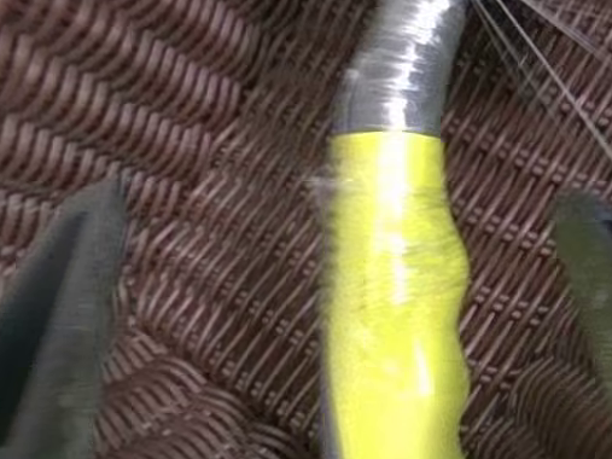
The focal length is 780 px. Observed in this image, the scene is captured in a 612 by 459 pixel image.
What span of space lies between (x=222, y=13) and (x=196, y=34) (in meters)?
0.012

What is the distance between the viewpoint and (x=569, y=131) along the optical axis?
0.243 metres

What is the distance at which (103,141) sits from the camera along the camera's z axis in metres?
0.240

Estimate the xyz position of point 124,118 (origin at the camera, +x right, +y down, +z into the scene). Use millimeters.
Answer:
(-57, -34, 242)

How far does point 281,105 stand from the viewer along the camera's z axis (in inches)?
10.77

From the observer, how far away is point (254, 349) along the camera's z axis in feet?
0.861

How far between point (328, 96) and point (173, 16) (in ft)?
0.201

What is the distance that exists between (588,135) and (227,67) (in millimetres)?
119

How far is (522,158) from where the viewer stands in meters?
0.247

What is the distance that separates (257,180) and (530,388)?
4.47 inches

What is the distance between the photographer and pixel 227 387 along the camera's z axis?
0.263 m

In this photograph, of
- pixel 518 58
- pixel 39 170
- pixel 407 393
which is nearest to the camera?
pixel 407 393

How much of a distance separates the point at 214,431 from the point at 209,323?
4.3 cm

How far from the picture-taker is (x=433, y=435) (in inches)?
5.90

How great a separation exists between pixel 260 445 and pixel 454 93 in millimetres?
129

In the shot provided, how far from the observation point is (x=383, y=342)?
0.149m

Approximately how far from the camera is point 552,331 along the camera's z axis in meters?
0.232

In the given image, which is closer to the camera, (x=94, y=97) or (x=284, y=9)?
(x=94, y=97)

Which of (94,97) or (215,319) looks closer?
(94,97)

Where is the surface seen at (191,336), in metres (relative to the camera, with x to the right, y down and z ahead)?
(-0.040, 0.037, 0.269)

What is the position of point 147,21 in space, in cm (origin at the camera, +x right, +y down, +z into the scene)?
(-4.7, -6.1, 22.9)

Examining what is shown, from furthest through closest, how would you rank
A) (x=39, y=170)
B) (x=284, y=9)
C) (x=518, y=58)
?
(x=284, y=9) > (x=518, y=58) > (x=39, y=170)
